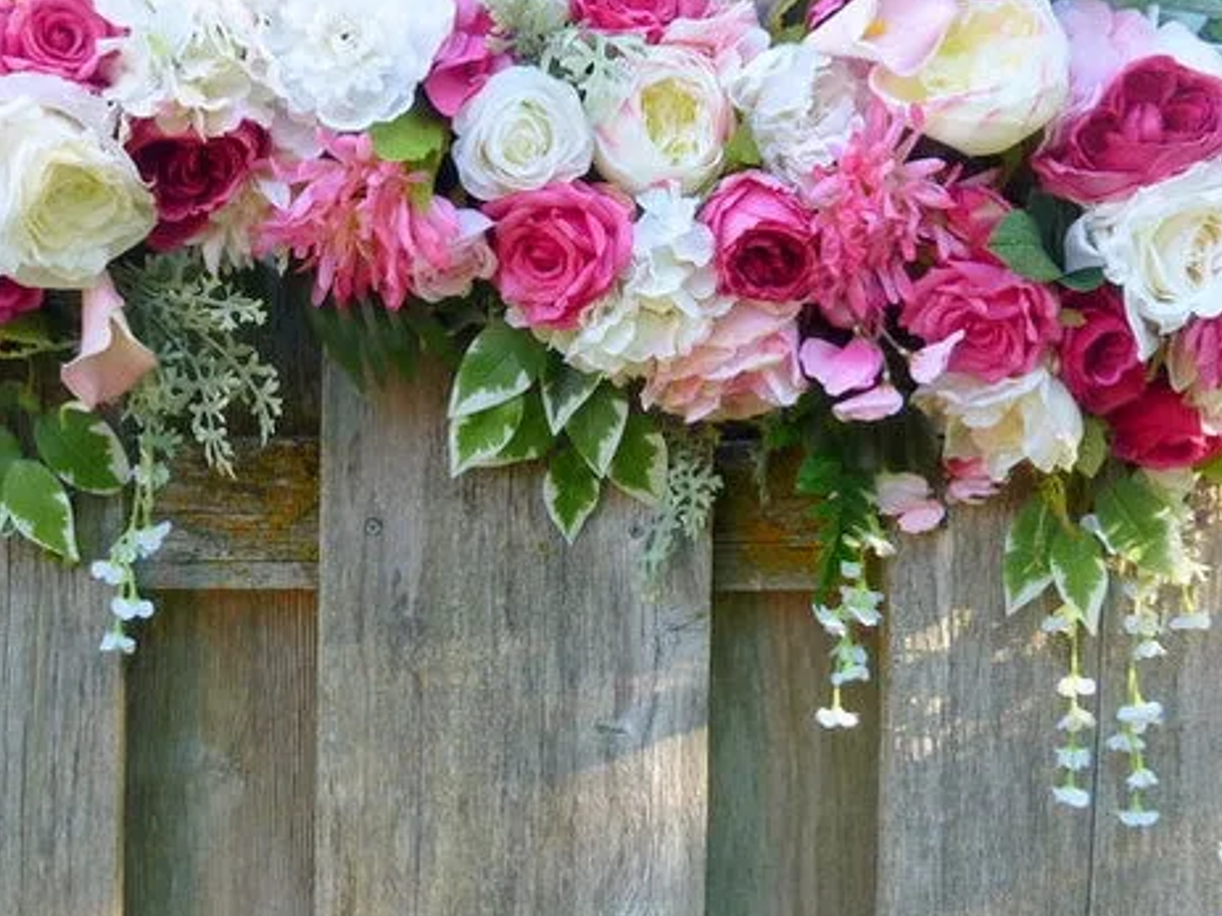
> please estimate depth for the fuchsia rose located at <1141, 133>
Around 78.0 cm.
> In this picture, how far from the camera is the white rose located at <1194, 238>?
Around 77.7 cm.
> Give the depth of the pink carnation located at <376, 228> relative to the camera.
Around 77.4 cm.
> Measure how far the white rose located at <1194, 238> and the fuchsia rose located at <1141, 133> are from each other.
Around 4.4 cm.
> what is distance between the spot at pixel <310, 819> and the pink carnation located at <376, 228>
Around 26.2 cm.
> what's the real distance the spot at pixel <621, 473> to the spot at pixel <228, 138>
Around 20.4 cm.
